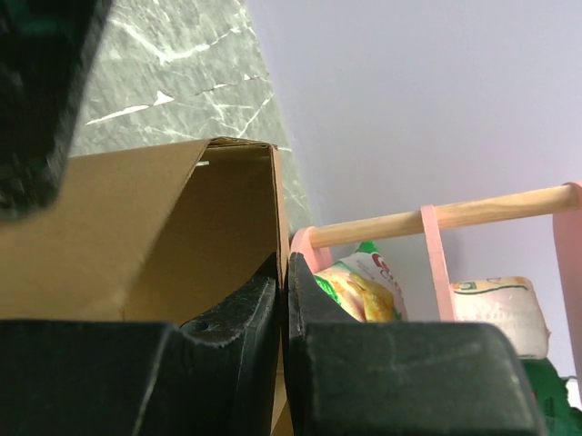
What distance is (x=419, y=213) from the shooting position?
446 millimetres

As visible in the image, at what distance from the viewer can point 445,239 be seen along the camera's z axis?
0.608 m

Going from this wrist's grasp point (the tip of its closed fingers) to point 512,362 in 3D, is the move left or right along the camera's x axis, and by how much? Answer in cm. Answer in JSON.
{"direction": "right", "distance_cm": 2.5}

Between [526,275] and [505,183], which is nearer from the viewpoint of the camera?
[505,183]

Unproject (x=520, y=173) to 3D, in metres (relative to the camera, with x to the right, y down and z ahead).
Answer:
(0.335, -0.065, 0.533)

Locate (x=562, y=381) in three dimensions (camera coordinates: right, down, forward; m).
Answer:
(0.324, 0.202, 0.434)

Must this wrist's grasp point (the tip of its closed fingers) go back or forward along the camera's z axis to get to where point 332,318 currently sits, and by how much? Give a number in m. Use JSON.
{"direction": "back", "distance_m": 0.071}

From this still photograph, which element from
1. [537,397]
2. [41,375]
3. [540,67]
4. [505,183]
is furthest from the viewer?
[505,183]

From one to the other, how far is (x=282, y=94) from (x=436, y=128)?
24.3 centimetres

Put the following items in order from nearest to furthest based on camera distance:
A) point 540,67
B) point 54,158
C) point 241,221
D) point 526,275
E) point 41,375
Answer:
point 41,375 < point 54,158 < point 241,221 < point 540,67 < point 526,275

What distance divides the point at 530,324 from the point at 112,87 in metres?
0.477

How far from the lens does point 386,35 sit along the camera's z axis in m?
0.497

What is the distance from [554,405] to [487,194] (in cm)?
29.3

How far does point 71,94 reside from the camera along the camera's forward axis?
0.066 m

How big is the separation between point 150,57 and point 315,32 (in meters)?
0.309

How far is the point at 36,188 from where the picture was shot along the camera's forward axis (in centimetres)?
7.8

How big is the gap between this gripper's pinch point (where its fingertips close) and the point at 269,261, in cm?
2.1

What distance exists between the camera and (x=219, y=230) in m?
0.179

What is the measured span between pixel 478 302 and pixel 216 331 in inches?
17.42

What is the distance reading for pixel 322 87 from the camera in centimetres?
55.0

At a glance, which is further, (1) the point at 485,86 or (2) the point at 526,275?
(2) the point at 526,275

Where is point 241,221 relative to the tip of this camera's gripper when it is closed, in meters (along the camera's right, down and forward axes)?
(-0.022, -0.016, 0.027)

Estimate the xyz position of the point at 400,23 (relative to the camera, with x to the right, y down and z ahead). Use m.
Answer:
(0.141, -0.265, 0.486)

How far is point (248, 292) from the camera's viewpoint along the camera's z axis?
0.097 m

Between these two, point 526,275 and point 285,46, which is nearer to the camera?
point 285,46

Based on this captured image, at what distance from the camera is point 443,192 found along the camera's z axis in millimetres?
576

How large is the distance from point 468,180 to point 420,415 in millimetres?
592
